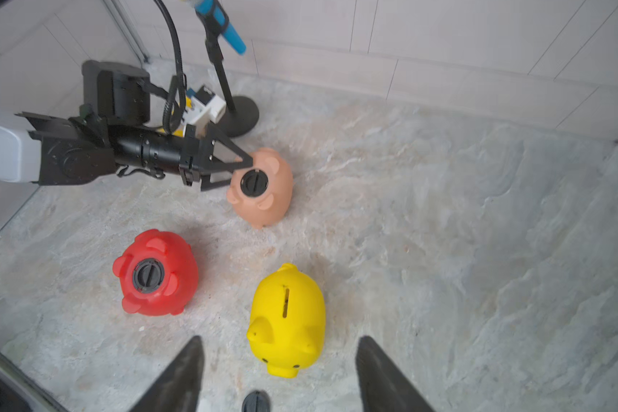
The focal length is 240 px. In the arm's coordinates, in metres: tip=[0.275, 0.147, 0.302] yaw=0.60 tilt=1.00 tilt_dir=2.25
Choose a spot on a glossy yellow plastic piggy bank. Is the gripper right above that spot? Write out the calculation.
Glossy yellow plastic piggy bank: pixel (289, 313)
Where the gripper would land: (302, 356)
Error right in the picture ≈ -0.013 m
Error up in the picture ≈ 0.041 m
Picture right, in the arm's axes = (cos(yaw), sin(yaw)) = (cos(0.60), sin(0.60)) = (0.825, 0.565)
Picture up, in the arm's axes = (-sin(yaw), cos(yaw)) = (-0.565, 0.825)
Move = error right × picture right + error up × picture up = -0.013 × (0.825, 0.565) + 0.041 × (-0.565, 0.825) = (-0.034, 0.026) m
Target = tip + move = (0.275, 0.147) + (-0.034, 0.026) = (0.241, 0.173) m
Length of the move = √((-0.034)² + 0.026²) = 0.043 m
Lined up (within 0.02 m)? 0.043 ≥ 0.02, so no
